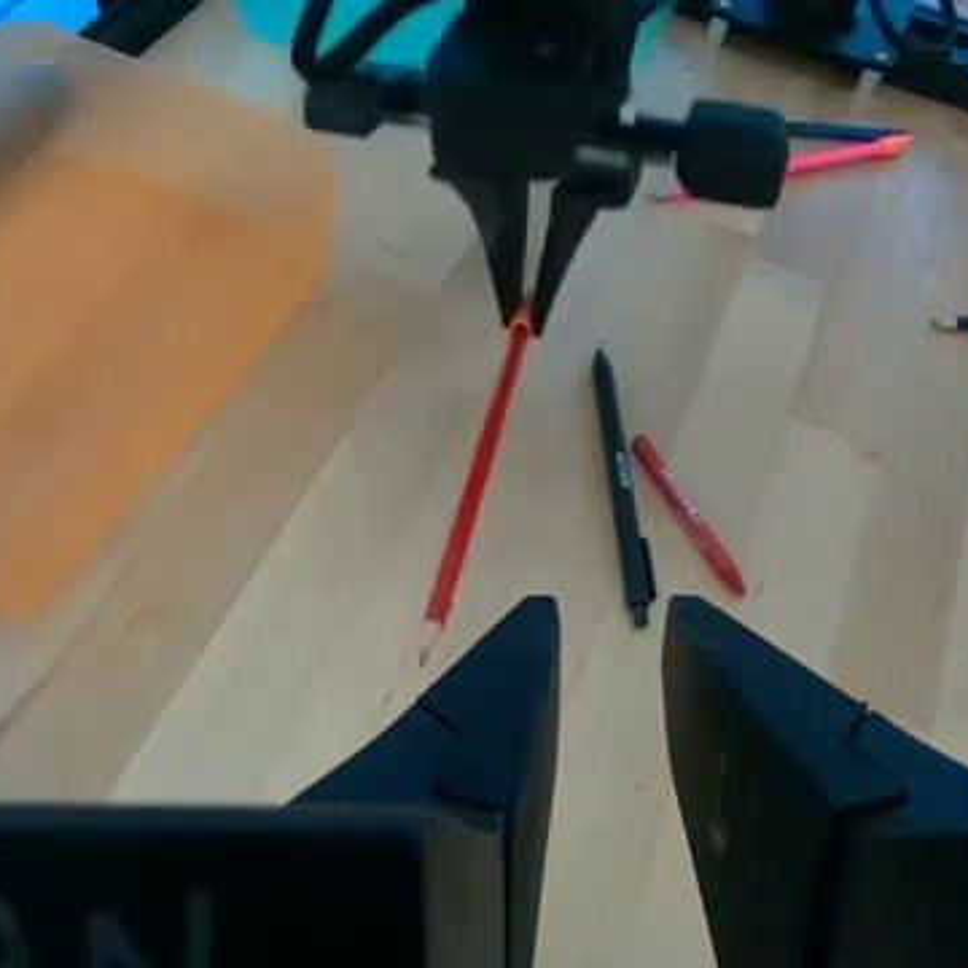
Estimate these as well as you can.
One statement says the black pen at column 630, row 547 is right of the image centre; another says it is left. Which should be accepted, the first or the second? the first
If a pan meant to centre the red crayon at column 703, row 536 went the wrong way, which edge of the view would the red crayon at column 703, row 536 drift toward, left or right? right
